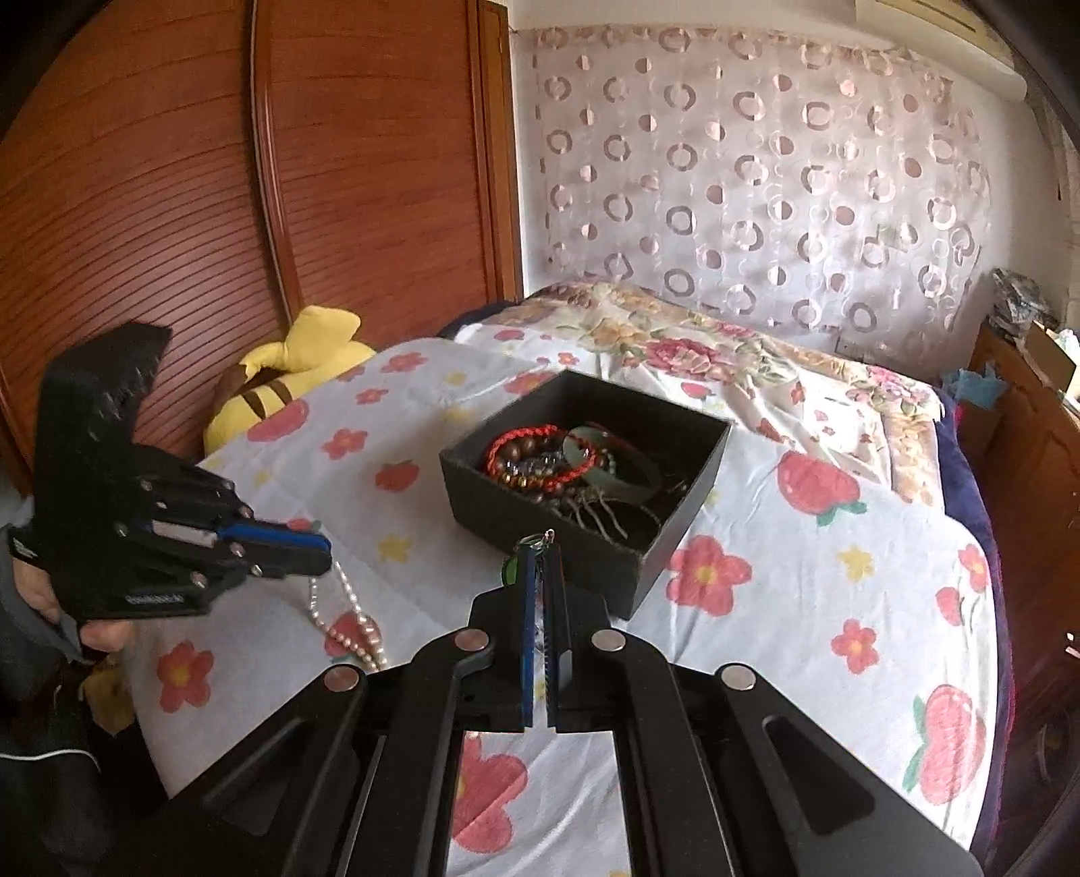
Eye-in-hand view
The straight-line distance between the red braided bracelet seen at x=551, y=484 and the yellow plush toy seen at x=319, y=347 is 60 centimeters.
